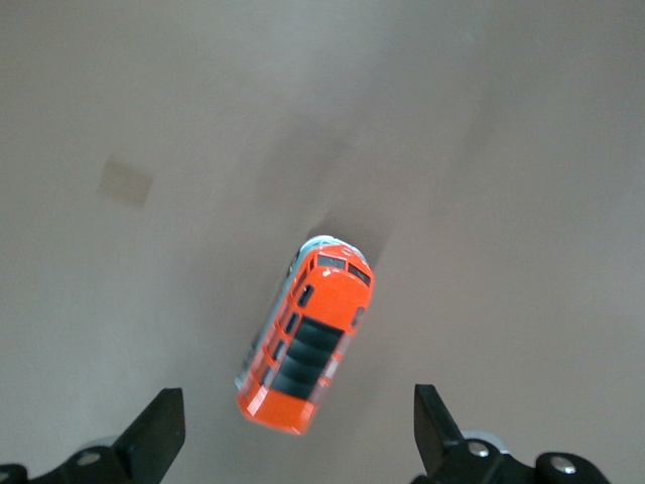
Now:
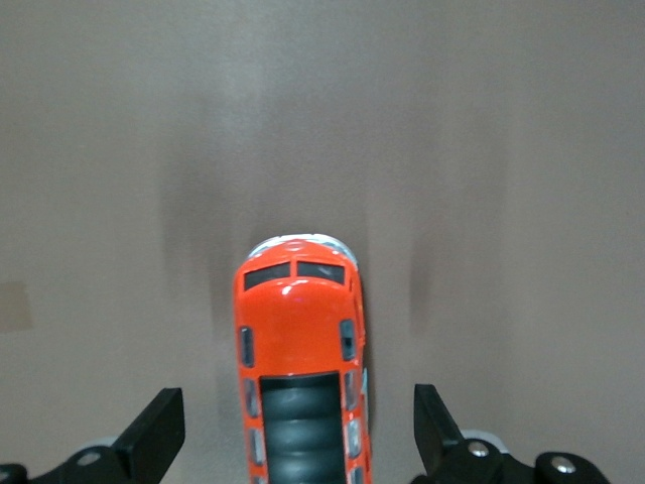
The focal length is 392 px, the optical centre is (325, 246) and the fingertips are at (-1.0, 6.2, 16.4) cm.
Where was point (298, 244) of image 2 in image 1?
[348, 251]
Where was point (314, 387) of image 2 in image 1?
[327, 332]
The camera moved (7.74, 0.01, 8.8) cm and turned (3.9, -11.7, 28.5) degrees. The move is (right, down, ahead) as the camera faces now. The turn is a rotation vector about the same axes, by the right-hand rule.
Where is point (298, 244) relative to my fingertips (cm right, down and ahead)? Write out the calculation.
In image 1: (348, 251)
Lens distortion: small
Corrected for the turn = (348, 251) rotated by (-3.9, 11.7, -28.5) degrees = (433, 245)
Shift in x = 433 − 298 = 135 px
Pixels from centre = 433 − 325 = 108 px
Depth = (focal length × move right − pixels from centre × move ahead) / shift = (392 × 7.74 − 108 × 8.8) / 135 = (3034.08 − 950.4) / 135 = 2083.68 / 135 = 15.4 cm
Right of the camera = (x − centre x) × depth / focal length = (298 − 325) × 15.4 / 392 = -1.1 cm
Down from the camera = (y − centre y) × depth / focal length = (244 − 246) × 15.4 / 392 = -0.1 cm
Offset = (right, down, depth) − fingertips = (-1.1, -0.1, 15.4) − (-1.0, 6.2, 16.4) = (-0.1, -6.3, -1.0) cm
Between the fingers? no
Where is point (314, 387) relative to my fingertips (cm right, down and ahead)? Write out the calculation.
In image 1: (327, 332)
Lens distortion: small
Corrected for the turn = (327, 332) rotated by (-3.9, 11.7, -28.5) degrees = (456, 331)
Shift in x = 456 − 314 = 142 px
Pixels from centre = 456 − 325 = 131 px
Depth = (focal length × move right − pixels from centre × move ahead) / shift = (392 × 7.74 − 131 × 8.8) / 142 = (3034.08 − 1152.8) / 142 = 1881.28 / 142 = 13.2 cm
Right of the camera = (x − centre x) × depth / focal length = (314 − 325) × 13.2 / 392 = -0.4 cm
Down from the camera = (y − centre y) × depth / focal length = (387 − 246) × 13.2 / 392 = 4.7 cm
Offset = (right, down, depth) − fingertips = (-0.4, 4.7, 13.2) − (-1.0, 6.2, 16.4) = (0.6, -1.5, -3.2) cm
Between the fingers? maybe
